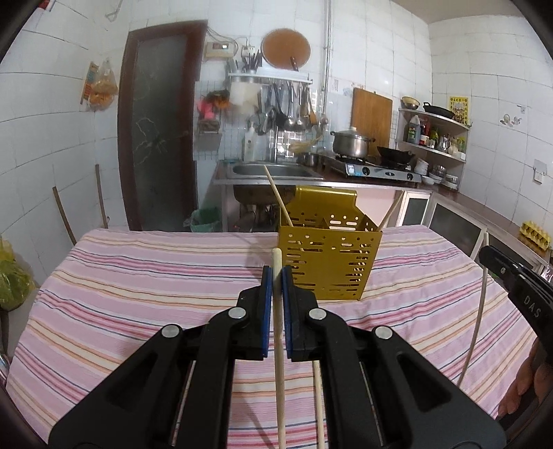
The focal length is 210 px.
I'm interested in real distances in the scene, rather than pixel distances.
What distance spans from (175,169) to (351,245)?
1515mm

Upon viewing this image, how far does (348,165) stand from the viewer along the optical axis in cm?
118.3

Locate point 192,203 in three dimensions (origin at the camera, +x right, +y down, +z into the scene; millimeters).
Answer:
(-664, -130, 1593)

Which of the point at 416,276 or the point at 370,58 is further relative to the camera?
the point at 370,58

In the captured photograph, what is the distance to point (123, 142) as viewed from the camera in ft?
4.127

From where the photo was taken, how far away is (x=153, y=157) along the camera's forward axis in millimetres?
1379

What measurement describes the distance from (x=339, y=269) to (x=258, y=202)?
0.908m

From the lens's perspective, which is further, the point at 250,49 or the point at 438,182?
the point at 438,182

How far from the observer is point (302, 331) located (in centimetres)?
6.6

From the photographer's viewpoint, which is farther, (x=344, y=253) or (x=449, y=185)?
(x=449, y=185)

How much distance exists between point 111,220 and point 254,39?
1.878 metres

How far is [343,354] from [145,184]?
177.8 cm

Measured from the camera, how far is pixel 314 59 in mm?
1290

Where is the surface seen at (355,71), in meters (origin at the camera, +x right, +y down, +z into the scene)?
(0.662, -1.247, 1.380)

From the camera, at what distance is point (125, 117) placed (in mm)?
1183

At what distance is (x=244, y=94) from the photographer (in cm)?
119.4

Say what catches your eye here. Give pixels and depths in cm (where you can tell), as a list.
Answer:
- dark door (155, 137): 132.3 cm
- sink (277, 170)
- yellow perforated utensil holder (330, 261): 30.3 cm
- pink striped cloth (138, 276): 32.0 cm
- wooden chopstick (279, 345)
- pot (350, 141): 123.2 cm

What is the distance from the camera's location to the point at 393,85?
58.39 inches
